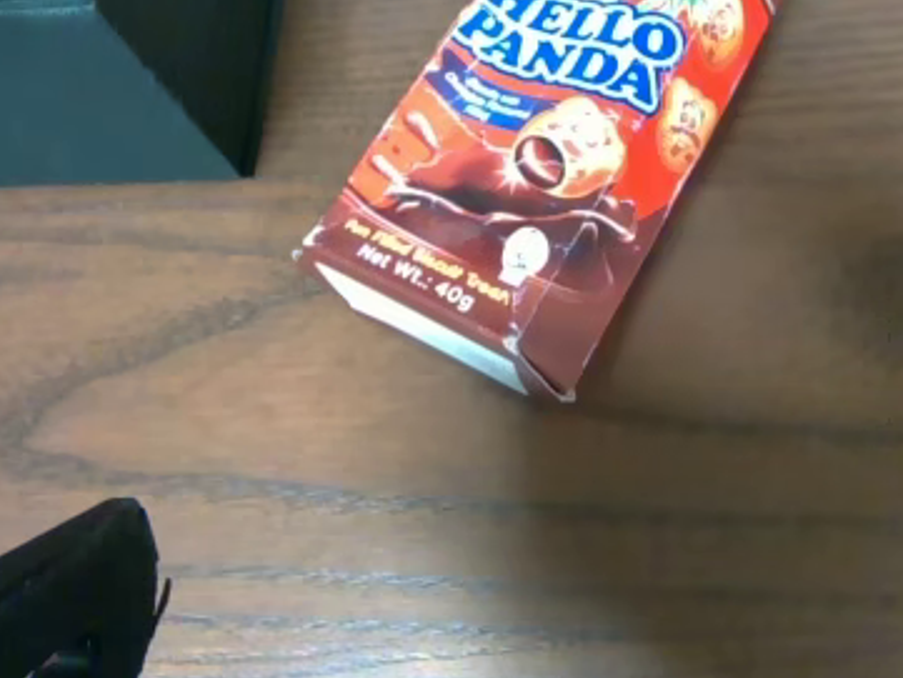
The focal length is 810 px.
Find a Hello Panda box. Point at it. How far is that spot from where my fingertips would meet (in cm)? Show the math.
Where the fingertips would meet: pixel (533, 560), depth ≈ 9.5 cm
Hello Panda box: pixel (479, 241), depth ≈ 17.7 cm
Ahead = object depth − fingertip depth = 17.7 − 9.5 = 8.2 cm
Right of the fingertips ≈ -1.2 cm
Down from the fingertips ≈ -3.9 cm
Straight-line distance = √(ahead² + right² + down²) = √(8.2² + (-1.2)² + (-3.9)²) = 9.2 cm
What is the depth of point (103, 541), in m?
0.09
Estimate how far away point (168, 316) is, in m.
0.22
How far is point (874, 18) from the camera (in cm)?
24.2
